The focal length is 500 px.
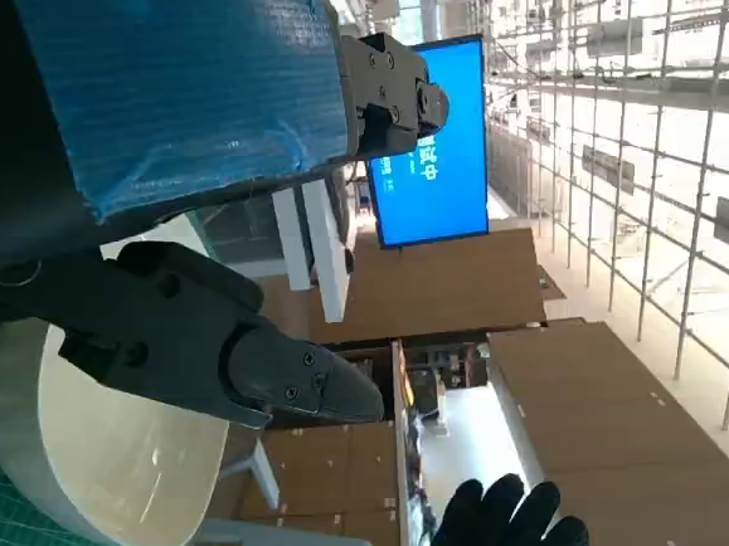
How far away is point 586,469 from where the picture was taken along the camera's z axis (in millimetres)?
2327

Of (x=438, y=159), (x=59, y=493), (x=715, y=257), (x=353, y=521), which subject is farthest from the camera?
(x=715, y=257)

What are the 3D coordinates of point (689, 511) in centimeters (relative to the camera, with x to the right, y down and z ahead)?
(140.6, 103.3, 210.3)

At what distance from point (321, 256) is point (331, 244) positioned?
0.147 ft

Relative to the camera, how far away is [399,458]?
2374mm

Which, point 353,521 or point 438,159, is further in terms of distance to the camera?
point 353,521

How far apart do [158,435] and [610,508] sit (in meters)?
2.331

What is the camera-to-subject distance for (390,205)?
56.13 inches

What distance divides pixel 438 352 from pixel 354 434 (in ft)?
3.079

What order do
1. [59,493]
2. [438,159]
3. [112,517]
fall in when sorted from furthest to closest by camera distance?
[438,159], [112,517], [59,493]

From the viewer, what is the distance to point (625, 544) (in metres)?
1.996

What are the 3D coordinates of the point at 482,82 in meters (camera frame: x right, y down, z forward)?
(0.309, -0.498, 1.292)

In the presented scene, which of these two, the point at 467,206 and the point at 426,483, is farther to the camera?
the point at 426,483

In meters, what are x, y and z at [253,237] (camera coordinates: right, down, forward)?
(-0.323, -0.104, 1.442)

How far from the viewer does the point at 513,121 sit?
519.3 cm

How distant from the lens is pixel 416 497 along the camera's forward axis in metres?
2.376

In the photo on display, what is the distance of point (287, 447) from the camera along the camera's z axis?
8.147 ft

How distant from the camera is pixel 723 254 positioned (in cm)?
308.0

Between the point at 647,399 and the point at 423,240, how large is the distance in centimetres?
203.2

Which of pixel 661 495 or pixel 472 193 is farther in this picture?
pixel 661 495

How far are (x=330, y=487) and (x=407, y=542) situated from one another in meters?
0.436

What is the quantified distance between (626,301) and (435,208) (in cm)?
316.9

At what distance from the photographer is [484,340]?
10.837 ft
